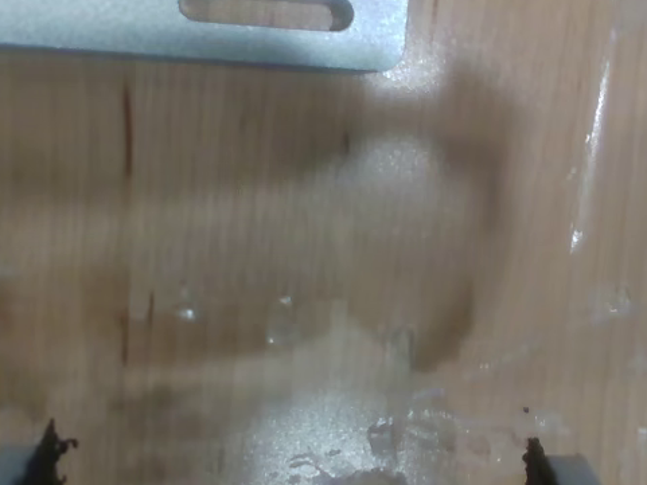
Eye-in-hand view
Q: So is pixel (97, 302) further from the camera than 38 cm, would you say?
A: no
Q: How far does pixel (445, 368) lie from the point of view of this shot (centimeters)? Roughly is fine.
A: That's 17 cm.
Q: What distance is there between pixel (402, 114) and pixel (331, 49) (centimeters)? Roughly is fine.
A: Approximately 2 cm.
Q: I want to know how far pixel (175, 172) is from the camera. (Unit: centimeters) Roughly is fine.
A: 15 cm, roughly.
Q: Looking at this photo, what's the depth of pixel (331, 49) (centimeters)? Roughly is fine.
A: The depth is 15 cm.
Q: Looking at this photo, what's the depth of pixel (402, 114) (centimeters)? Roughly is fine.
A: Roughly 16 cm from the viewpoint.
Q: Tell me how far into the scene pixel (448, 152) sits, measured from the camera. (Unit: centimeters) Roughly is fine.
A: 16 cm or so.
